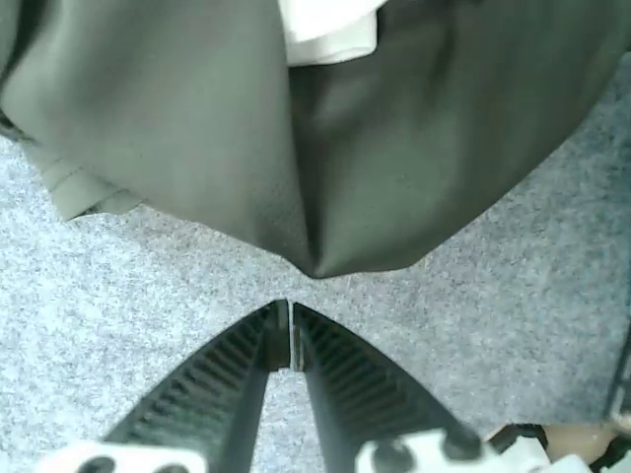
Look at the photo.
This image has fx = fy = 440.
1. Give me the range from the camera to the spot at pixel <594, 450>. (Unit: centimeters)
23
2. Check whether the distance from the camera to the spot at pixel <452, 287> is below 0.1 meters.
nope
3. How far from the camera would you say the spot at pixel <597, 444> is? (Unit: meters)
0.23
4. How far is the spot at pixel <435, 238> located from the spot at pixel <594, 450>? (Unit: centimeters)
19
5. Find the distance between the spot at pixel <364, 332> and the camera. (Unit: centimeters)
21
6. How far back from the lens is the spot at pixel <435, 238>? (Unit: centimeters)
12
